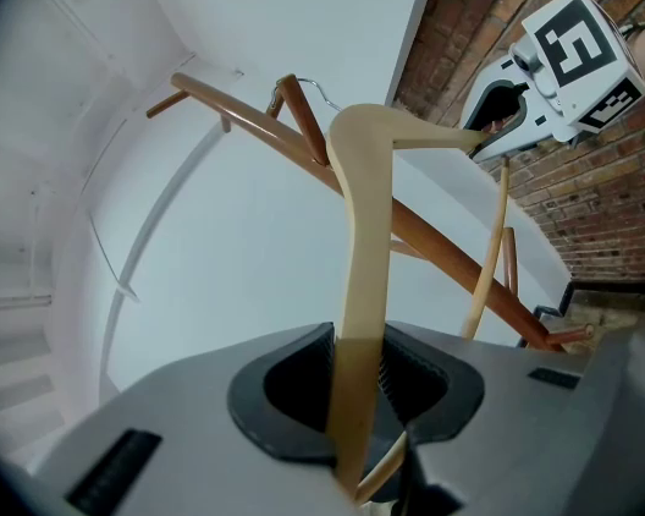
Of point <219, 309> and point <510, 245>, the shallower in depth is point <510, 245>.
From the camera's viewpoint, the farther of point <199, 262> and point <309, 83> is point <199, 262>.
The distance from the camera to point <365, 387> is 9cm.
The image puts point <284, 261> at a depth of 74cm.
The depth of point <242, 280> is 76cm.
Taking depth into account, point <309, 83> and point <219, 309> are 105cm apart.
